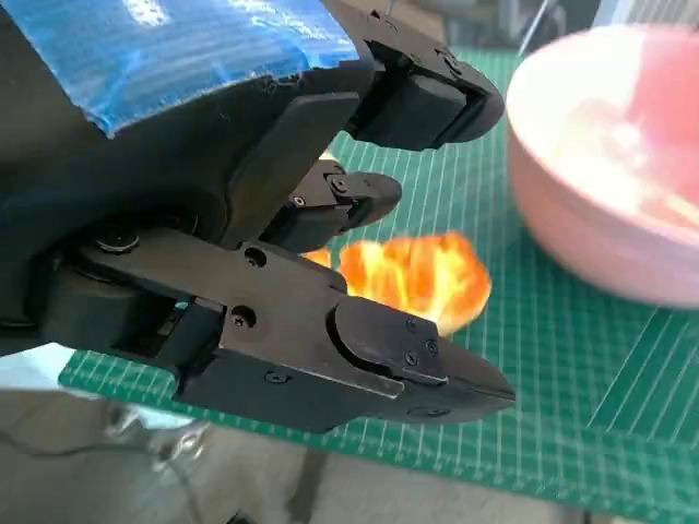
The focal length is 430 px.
Along the camera's viewing axis, the surface at (613, 48) is 27.5 centimeters out.
The distance from the camera to the surface at (409, 225) comes out to 30.1 centimeters.
Looking at the surface at (554, 496) and the surface at (436, 173), the one further back is the surface at (436, 173).
Looking at the surface at (680, 195) and the surface at (640, 489), what sits nearer the lens is the surface at (640, 489).
The z-distance from the camera to the surface at (641, 93) is 28.5 centimeters.
